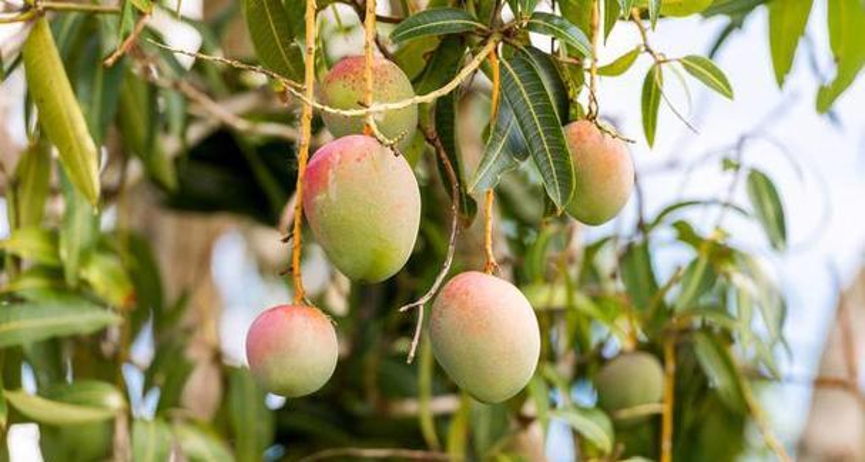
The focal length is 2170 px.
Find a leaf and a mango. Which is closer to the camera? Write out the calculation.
Leaf: at (60, 110), depth ≈ 185.7 cm
Mango: at (362, 207), depth ≈ 141.8 cm
Depths: 141.8 < 185.7
Closer to the camera: mango
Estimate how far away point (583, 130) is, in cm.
157.1
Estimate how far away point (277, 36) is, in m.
1.671
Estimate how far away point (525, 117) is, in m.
1.555
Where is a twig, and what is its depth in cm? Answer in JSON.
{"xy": [358, 111], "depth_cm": 141.3}
